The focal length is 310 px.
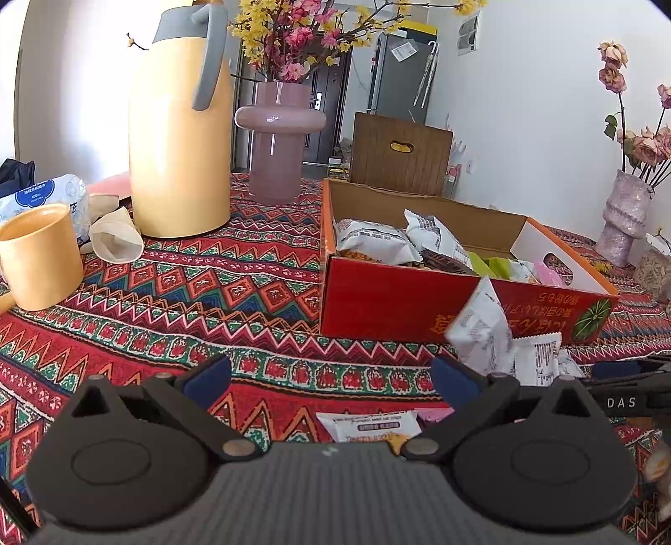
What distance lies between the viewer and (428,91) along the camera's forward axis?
100.90 inches

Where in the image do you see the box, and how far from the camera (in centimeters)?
[378,302], 22.2 centimeters

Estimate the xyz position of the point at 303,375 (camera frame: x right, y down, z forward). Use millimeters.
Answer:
(-20, 65, 206)

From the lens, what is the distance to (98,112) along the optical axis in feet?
6.883

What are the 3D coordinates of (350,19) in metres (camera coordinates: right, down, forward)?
(0.258, -3.618, 3.234)

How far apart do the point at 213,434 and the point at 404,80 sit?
127.15 inches

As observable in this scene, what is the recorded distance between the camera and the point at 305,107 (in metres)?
0.446

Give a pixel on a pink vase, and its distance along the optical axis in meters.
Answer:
(277,146), 0.453 meters

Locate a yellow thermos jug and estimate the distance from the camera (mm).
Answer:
[180, 138], 291 mm

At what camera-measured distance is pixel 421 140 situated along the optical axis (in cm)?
111.7

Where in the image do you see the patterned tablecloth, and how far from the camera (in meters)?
(189,293), 0.263 meters

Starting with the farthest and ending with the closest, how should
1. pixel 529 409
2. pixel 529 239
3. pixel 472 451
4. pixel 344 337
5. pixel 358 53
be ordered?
pixel 358 53 → pixel 529 239 → pixel 344 337 → pixel 529 409 → pixel 472 451

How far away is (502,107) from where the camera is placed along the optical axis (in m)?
1.371

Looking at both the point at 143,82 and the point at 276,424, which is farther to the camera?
the point at 143,82

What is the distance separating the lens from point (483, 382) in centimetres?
9.4

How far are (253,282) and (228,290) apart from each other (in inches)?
1.00

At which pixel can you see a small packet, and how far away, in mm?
(369, 425), 158 mm

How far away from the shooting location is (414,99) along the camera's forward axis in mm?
2626

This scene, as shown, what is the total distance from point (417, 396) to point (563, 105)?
4.516ft

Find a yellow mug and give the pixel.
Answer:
[40,255]

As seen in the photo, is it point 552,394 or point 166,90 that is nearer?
point 552,394

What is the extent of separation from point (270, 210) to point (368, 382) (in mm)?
340

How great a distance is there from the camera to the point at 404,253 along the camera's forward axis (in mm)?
249
